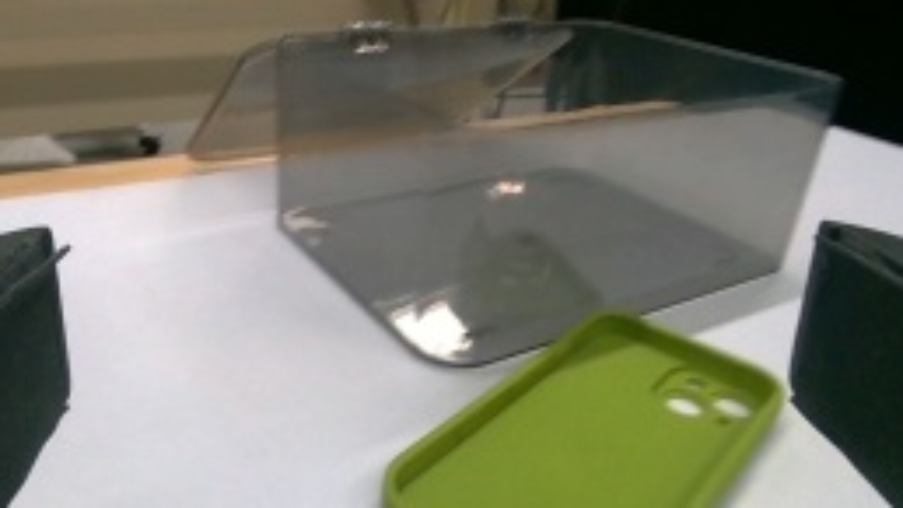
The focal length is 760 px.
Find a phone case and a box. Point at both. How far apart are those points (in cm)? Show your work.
Phone case: pixel (554, 495), depth ≈ 23.1 cm
Box: pixel (544, 173), depth ≈ 27.3 cm
Gap in the image plane ≈ 10.0 cm
Depth gap = 27.3 − 23.1 = 4.2 cm
Distance = √(gap in the image plane² + depth gap²) = √(10.0² + 4.2²) = 10.8 cm
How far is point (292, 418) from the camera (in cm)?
26.1
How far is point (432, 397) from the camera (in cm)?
27.6
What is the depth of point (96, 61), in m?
1.39
